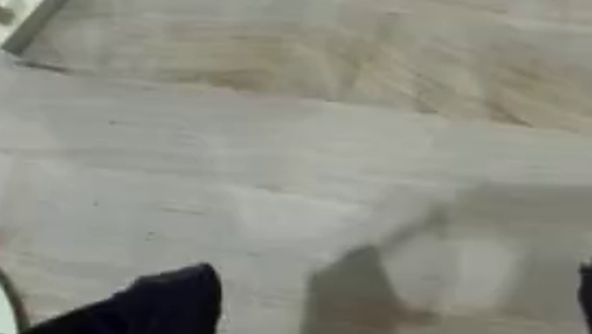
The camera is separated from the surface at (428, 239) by 14.4 in.
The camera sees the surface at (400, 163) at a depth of 14.7 in.
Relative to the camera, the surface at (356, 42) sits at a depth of 15.1 in.
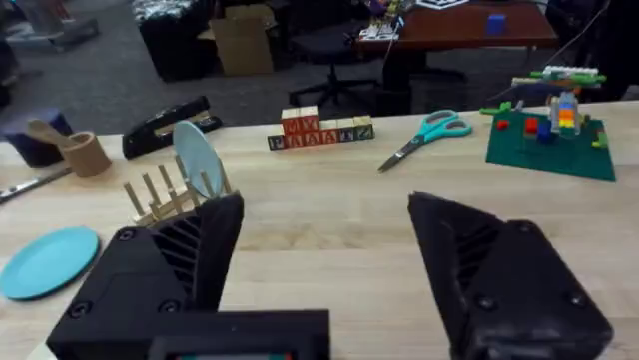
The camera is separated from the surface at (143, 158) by 26.1 in.
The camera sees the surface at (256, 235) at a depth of 18.8 in.
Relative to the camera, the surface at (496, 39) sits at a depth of 48.0 in.
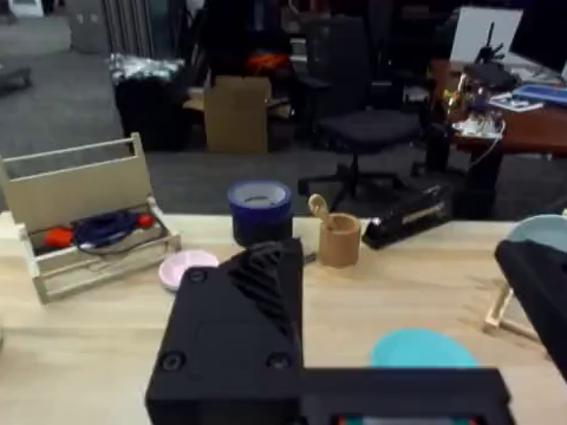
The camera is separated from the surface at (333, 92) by 94.9 in.
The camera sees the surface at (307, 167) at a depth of 121.3 in.
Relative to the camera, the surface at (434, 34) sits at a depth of 138.2 in.
